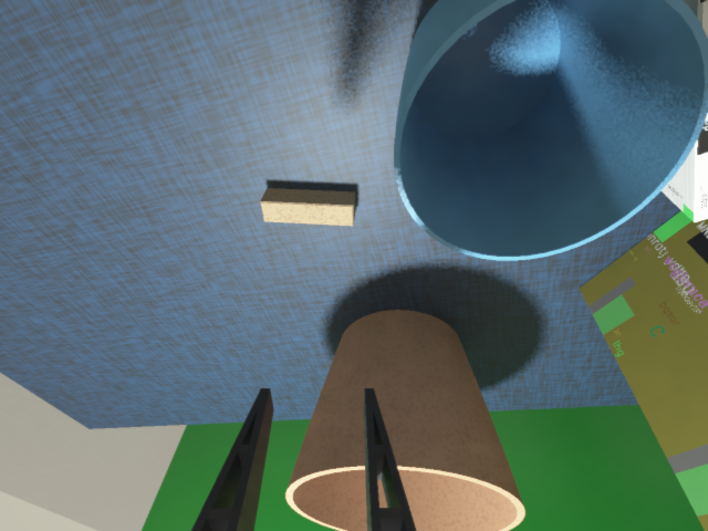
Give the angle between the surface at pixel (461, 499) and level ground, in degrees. 81
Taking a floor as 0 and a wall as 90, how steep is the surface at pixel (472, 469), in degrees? 83
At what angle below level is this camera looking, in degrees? 48
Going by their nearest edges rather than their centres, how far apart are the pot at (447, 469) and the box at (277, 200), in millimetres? 98
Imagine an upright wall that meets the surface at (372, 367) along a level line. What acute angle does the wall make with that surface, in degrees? 10
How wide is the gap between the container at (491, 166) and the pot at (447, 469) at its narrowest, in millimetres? 127
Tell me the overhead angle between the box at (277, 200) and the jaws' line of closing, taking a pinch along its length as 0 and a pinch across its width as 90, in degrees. 1
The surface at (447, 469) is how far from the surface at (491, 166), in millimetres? 163
